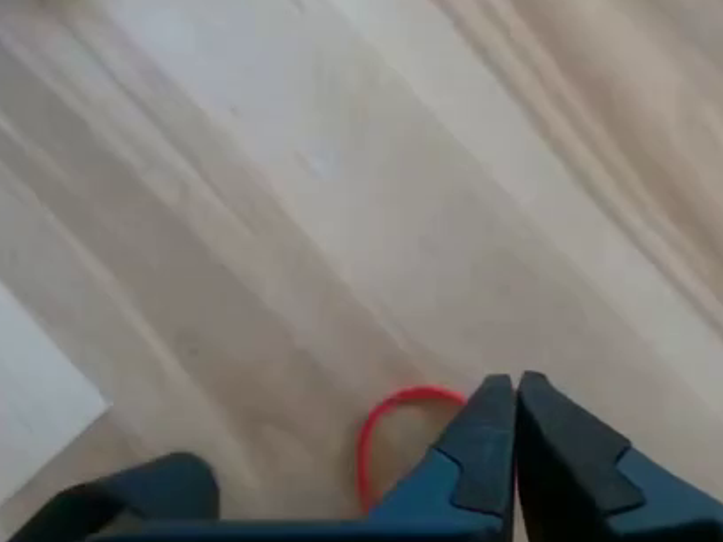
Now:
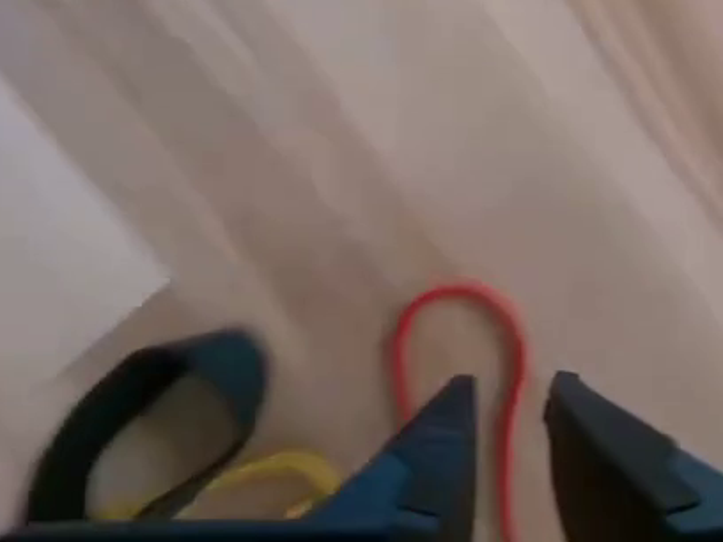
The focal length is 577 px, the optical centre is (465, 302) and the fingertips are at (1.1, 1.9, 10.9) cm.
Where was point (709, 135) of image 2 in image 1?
[670, 214]
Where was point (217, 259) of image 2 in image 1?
[162, 380]
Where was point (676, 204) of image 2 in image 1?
[643, 285]
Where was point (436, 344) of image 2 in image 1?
[400, 450]
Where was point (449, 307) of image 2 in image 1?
[412, 412]
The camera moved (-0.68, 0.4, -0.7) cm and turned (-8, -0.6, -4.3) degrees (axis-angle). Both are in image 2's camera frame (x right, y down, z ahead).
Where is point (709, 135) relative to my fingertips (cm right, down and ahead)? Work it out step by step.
In image 1: (670, 214)
Lens distortion: small, but there's too little parallax to triangulate reliably
Depth ~ 12.2 cm
Right of the camera = (x - centre x) * depth / focal length = (709 - 465) * 12.2 / 577 = 5.2 cm
Down from the camera = (y - centre y) * depth / focal length = (135 - 302) * 12.2 / 577 = -3.5 cm
From the fingertips = (right, down, depth) - fingertips = (5.2, -3.5, 12.2) - (1.1, 1.9, 10.9) = (4.1, -5.4, 1.3) cm
Would the fingertips close on that exact spot? no
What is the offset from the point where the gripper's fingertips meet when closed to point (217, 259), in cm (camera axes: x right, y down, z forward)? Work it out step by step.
In image 1: (162, 380)
Lens distortion: small
With the camera's turn undone = (162, 380) rotated by (8, 0.6, 4.3) degrees = (170, 276)
Parallax in x = 170 - 217 = -47 px
Pixels from centre = 170 - 465 = -295 px
Depth = (focal length * move right - pixels from centre * move ahead) / parallax = (577 * (-0.68) - (-295) * (-0.7)) / (-47) = (-392.36 - 206.5) / (-47) = -598.86 / (-47) = 12.7 cm
Right of the camera = (x - centre x) * depth / focal length = (217 - 465) * 12.7 / 577 = -5.5 cm
Down from the camera = (y - centre y) * depth / focal length = (259 - 302) * 12.7 / 577 = -0.9 cm
From the fingertips = (right, down, depth) - fingertips = (-5.5, -0.9, 12.7) - (1.1, 1.9, 10.9) = (-6.6, -2.8, 1.8) cm
Would the fingertips close on that exact spot? no
